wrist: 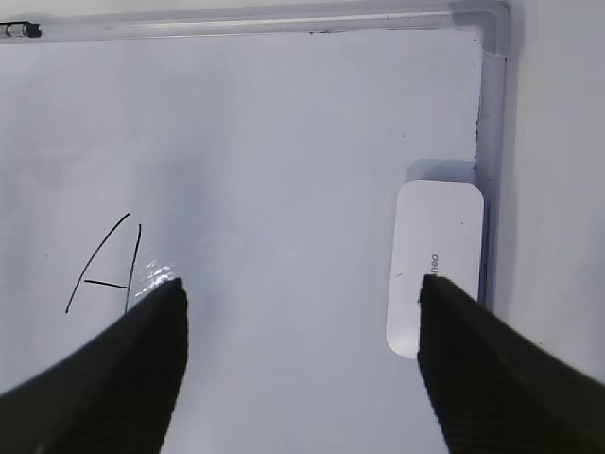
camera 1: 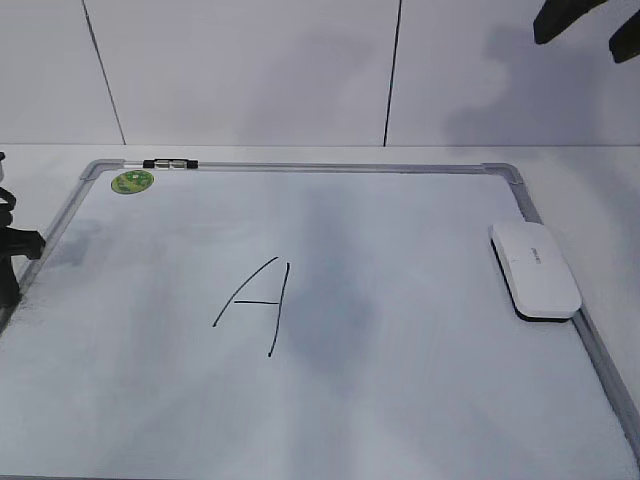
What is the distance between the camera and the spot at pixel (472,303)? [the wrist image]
Its depth is about 4.0 inches.
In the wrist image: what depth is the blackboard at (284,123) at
Estimated at 16.3 inches.
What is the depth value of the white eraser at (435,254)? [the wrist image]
Depth: 13.4 inches.
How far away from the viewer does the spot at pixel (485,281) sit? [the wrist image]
I'd estimate 14.1 inches.
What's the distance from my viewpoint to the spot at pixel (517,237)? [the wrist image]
Its depth is about 14.2 inches.
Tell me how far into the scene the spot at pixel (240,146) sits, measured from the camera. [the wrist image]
The camera is 16.7 inches from the spot at pixel (240,146).
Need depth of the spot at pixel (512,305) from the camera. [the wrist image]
14.1 inches or so.
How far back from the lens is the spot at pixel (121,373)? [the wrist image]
The spot at pixel (121,373) sits about 3.2 inches away.
